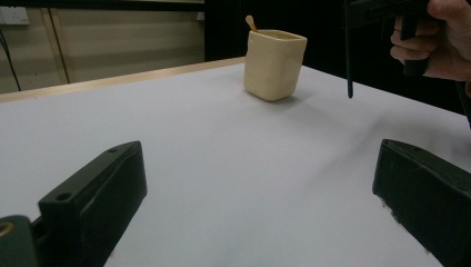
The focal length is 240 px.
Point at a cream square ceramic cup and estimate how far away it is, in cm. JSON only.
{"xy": [277, 47], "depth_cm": 38.4}
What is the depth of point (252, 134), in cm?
34.0
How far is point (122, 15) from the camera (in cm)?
138.3
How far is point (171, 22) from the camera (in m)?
1.64
